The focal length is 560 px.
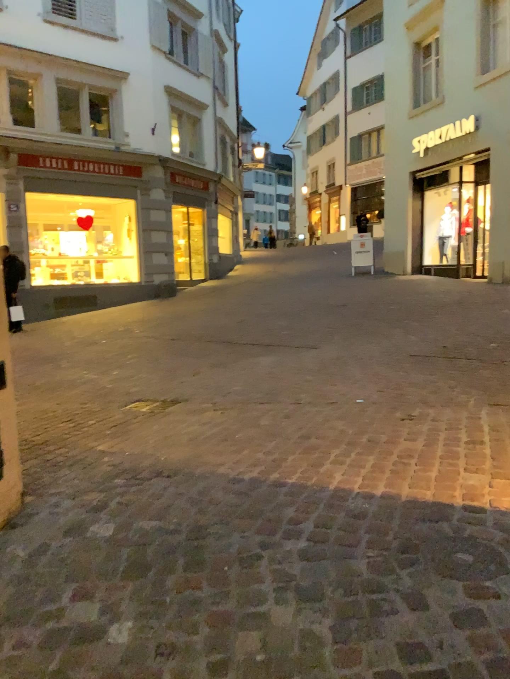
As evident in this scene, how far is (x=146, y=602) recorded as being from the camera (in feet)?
6.31

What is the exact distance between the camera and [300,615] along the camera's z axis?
70.9 inches

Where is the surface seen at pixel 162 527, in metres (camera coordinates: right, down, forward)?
(-0.39, 0.84, 2.42)

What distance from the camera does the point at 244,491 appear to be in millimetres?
2771

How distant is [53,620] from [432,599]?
1240 mm

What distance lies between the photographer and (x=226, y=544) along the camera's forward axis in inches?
88.8

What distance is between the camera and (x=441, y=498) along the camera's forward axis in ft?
8.24

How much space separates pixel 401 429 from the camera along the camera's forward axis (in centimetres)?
353

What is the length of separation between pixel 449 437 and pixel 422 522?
1116 mm

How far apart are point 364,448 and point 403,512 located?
0.84 metres

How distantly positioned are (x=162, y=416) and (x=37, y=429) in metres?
0.91

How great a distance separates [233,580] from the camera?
2.00 m

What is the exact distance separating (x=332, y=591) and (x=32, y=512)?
4.97 ft

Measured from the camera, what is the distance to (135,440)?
3740 millimetres

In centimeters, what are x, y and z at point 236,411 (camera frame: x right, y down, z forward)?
(-13, 61, 433)

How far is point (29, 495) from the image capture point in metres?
2.84

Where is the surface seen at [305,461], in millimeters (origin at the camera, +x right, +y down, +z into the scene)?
(281, 707, 3076)
